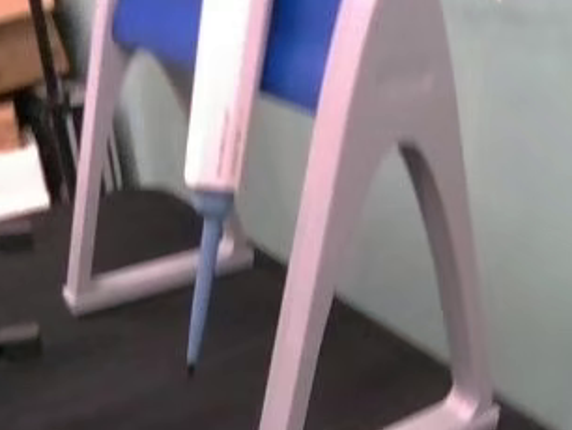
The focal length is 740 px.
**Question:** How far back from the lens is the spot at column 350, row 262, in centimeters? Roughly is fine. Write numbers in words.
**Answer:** One hundred two centimetres

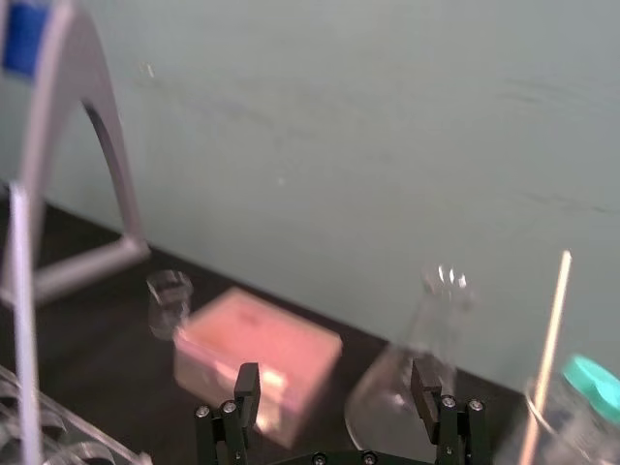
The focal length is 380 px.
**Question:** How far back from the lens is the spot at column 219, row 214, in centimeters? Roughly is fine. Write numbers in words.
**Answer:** Eighty centimetres

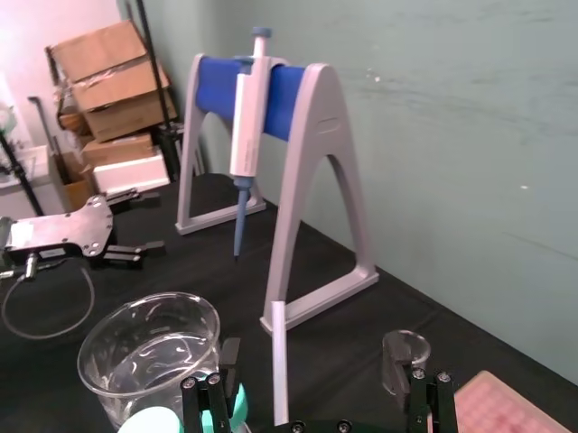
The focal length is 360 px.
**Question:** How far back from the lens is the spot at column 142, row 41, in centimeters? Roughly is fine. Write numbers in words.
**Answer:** One hundred fifty-nine centimetres

